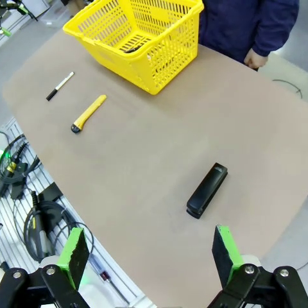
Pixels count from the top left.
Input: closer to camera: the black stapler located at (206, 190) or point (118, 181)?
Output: I'd say the black stapler located at (206, 190).
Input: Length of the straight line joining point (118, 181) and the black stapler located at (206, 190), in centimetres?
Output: It comes to 24 cm.
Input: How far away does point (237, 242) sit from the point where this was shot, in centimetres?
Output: Looks like 43 cm.
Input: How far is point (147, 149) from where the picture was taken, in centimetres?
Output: Somewhere near 59 cm.
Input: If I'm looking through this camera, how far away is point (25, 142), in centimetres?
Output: I'd say 80 cm.
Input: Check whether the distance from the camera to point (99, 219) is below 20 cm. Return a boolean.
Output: false
